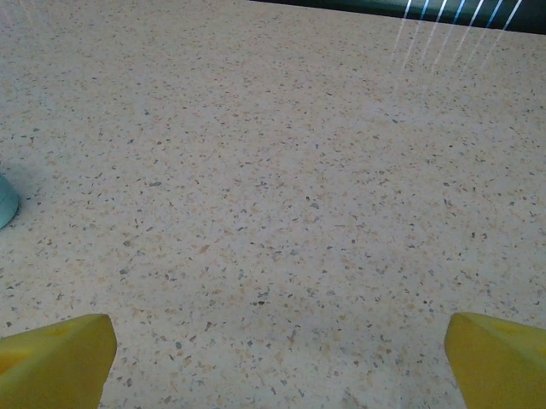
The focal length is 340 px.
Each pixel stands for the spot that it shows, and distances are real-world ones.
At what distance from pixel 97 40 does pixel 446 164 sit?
0.33 meters

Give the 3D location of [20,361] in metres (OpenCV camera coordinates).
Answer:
(-0.051, 0.031, 0.066)

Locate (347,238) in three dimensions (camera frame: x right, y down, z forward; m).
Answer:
(0.042, 0.017, 0.192)

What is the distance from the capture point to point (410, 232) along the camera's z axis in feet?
0.64

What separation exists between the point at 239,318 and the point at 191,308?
0.080ft

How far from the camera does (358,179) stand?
21.9 centimetres

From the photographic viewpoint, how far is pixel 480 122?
260mm

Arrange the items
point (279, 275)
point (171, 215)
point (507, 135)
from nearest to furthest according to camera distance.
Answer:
point (279, 275) < point (171, 215) < point (507, 135)

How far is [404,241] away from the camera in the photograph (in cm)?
19.1

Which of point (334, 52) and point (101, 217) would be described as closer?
point (101, 217)

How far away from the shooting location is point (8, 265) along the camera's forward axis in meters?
0.17

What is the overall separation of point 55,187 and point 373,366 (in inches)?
8.26

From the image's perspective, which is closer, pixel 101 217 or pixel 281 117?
pixel 101 217

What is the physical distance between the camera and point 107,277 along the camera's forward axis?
0.17 meters

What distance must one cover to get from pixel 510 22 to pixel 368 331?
15.91 inches

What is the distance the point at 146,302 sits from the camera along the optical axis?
6.53 inches

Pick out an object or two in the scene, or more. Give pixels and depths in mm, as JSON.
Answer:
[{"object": "case", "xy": [3, 201], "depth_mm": 181}]

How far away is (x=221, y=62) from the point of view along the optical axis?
0.985 ft
